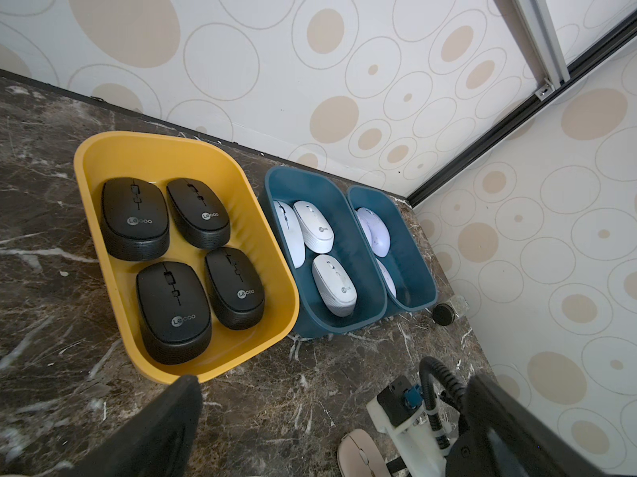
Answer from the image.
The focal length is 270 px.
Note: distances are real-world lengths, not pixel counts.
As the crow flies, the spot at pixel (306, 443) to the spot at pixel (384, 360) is 0.179 m.
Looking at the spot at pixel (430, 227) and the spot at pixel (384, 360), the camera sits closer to the spot at pixel (384, 360).
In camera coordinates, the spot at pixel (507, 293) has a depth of 0.659 m.
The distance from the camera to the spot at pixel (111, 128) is 0.350 m.
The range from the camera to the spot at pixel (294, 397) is 0.315 m.
